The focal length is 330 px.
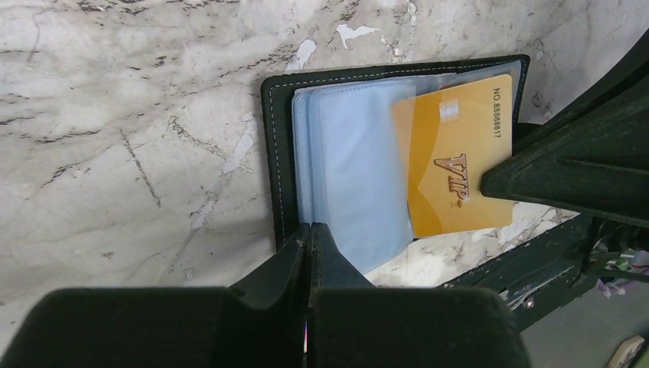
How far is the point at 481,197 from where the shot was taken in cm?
17.5

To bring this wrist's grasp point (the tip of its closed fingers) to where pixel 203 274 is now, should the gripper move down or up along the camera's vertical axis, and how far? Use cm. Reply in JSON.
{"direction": "down", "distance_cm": 2.0}

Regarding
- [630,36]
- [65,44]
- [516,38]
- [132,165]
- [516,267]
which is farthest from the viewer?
[516,267]

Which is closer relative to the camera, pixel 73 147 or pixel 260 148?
pixel 73 147

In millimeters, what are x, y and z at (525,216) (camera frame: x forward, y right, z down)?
(261, 157, 22)

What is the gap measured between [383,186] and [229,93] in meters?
0.084

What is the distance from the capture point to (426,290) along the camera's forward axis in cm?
3.4

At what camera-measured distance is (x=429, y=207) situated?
0.180 meters

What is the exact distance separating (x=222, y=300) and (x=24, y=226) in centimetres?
12.1

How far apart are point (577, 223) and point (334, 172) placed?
28.9 cm

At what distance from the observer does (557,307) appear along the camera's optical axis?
36.4 cm

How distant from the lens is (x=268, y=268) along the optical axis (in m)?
0.092

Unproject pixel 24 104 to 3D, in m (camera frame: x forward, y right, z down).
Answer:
(0.099, -0.092, -0.025)

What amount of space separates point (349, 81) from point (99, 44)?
90 mm

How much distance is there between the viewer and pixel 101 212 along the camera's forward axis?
0.121 meters

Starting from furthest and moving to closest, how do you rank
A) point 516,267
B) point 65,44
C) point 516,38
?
point 516,267, point 516,38, point 65,44

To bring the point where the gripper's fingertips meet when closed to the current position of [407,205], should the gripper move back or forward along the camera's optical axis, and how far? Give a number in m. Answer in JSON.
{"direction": "forward", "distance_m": 0.033}

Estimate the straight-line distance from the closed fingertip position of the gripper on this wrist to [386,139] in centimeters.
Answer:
5.5

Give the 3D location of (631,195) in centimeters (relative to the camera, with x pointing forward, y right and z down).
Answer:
(14.9, 13.7, 0.3)

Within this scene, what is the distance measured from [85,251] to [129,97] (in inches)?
2.39

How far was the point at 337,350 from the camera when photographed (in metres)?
0.030

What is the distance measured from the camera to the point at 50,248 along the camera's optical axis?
0.117 metres

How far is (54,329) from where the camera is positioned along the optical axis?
0.102 ft

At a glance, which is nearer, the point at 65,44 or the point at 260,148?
the point at 65,44

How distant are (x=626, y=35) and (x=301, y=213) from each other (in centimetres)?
26.0

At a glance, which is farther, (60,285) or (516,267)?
(516,267)

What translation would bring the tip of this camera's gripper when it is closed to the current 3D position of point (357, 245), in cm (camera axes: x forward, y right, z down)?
(2.0, 2.3, 1.1)
